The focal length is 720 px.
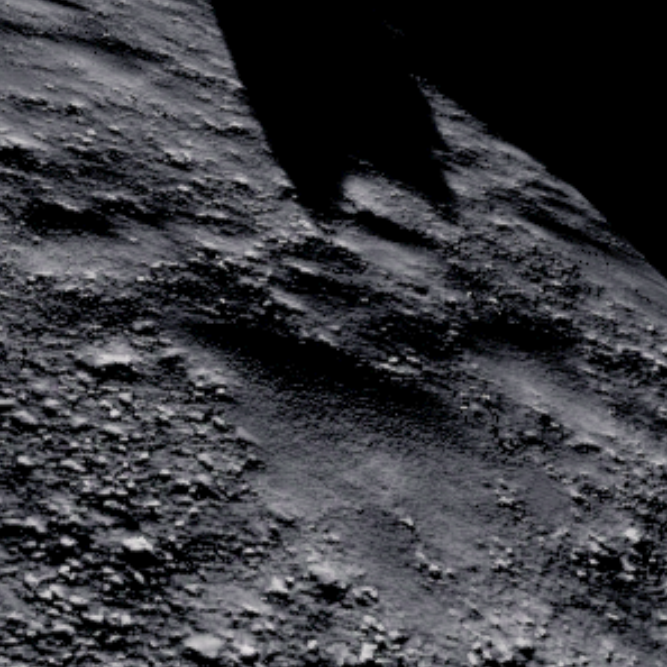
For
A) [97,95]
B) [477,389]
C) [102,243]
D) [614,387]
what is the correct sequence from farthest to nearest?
1. [97,95]
2. [614,387]
3. [477,389]
4. [102,243]

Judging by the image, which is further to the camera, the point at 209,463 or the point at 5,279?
the point at 5,279

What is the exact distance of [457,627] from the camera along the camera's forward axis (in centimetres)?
251

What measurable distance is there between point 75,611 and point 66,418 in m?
0.73

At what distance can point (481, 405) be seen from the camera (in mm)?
3714

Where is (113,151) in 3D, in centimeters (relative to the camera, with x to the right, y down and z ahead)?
(-138, -114, 435)

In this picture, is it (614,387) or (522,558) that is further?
(614,387)

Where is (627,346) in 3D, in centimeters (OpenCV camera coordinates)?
(201, 7, 509)

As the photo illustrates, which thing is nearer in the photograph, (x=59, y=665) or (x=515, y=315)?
(x=59, y=665)

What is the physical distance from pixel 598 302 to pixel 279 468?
3.64 meters

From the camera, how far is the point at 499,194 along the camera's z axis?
678 centimetres

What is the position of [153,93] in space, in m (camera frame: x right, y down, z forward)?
(-1.41, -1.89, 5.45)

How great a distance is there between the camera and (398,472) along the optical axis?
9.92 ft

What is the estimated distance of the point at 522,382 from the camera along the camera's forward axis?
4079mm

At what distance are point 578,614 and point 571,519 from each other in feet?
1.71

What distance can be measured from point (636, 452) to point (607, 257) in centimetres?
300

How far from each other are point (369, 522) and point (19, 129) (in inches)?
122

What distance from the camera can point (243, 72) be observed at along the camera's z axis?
6817 millimetres

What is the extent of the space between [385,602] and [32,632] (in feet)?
3.67

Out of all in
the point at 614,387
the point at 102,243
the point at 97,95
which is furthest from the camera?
the point at 97,95

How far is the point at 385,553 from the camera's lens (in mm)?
2641

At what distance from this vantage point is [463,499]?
3060mm

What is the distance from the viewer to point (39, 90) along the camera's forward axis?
4649 mm
